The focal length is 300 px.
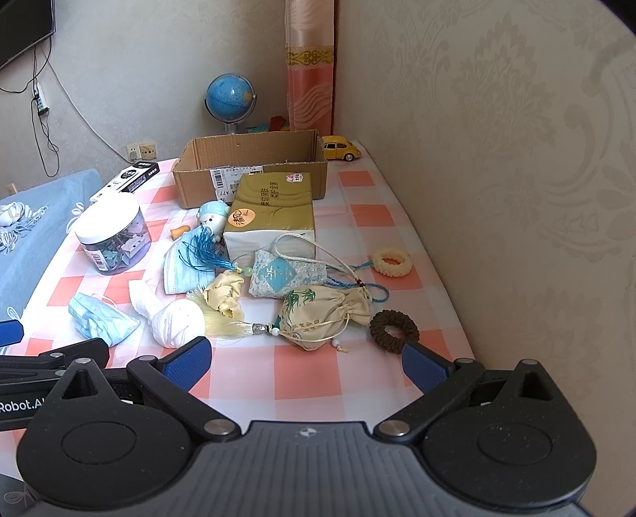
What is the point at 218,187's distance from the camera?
408 millimetres

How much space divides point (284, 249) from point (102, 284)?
0.822 ft

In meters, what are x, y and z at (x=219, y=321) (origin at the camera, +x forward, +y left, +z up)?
(0.280, 0.087, -0.048)

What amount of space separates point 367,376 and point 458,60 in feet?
1.108

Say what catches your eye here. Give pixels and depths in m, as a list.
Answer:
- open cardboard box (254, 167): 0.391 m
- crumpled blue mask (101, 318): 0.242 m
- blue sachet (278, 275): 0.301 m
- yellow scrunchie (392, 261): 0.346 m
- toy car (340, 148): 0.535 m
- teal tassel (191, 265): 0.305 m

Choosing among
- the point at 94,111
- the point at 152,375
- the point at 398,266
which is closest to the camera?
the point at 152,375

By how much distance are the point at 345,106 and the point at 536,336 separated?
2.589 feet

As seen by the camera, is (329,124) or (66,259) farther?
(329,124)

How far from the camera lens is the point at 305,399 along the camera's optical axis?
22.9 centimetres

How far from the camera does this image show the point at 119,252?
323 mm

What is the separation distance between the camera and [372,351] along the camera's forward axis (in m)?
0.262

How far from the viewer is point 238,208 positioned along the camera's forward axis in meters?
0.320

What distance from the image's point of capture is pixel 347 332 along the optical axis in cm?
27.8

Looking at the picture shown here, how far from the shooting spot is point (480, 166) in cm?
23.9

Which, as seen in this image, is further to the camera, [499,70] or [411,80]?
[411,80]

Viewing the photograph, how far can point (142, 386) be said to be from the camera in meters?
0.069

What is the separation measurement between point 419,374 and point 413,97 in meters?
0.392

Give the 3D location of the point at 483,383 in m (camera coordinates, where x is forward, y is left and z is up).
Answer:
(0.076, -0.054, -0.034)
